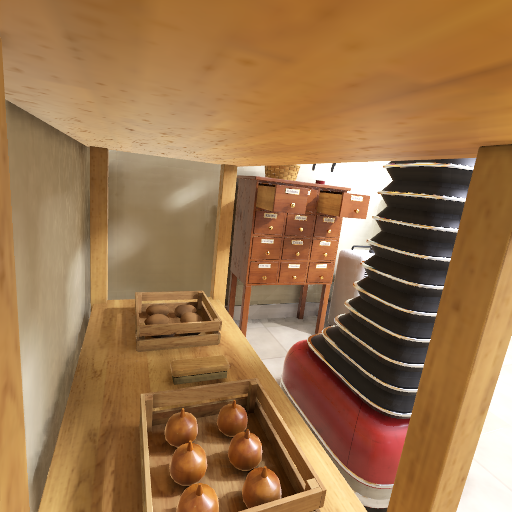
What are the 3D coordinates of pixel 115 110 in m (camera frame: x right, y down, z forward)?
(-0.179, -0.186, 0.401)

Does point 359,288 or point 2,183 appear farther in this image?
point 359,288

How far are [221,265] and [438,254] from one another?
941 millimetres

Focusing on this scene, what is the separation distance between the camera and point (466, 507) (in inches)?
32.80

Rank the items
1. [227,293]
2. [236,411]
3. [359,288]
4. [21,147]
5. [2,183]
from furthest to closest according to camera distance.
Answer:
[227,293], [359,288], [236,411], [21,147], [2,183]

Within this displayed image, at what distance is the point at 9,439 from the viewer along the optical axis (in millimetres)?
221

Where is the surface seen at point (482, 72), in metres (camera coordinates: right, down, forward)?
(0.123, -0.100, 0.171)

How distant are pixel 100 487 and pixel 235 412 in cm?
26.8

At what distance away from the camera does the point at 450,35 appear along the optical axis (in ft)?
0.451

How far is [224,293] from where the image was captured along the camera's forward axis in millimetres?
1485

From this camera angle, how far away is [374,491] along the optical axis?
2.505 ft

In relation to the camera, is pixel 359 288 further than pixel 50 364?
Yes

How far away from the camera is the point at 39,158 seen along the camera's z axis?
584 mm

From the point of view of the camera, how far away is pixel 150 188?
147.8 cm

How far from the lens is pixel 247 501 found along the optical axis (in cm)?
51.5

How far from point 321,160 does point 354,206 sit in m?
0.706

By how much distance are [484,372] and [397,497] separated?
241mm

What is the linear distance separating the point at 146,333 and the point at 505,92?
0.979 m

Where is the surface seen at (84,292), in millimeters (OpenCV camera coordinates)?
(-683, 145, 1252)

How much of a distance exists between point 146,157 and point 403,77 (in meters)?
1.424

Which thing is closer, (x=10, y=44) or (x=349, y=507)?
(x=10, y=44)

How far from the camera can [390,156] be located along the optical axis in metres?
0.537

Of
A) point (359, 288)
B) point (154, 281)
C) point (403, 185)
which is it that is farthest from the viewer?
point (154, 281)
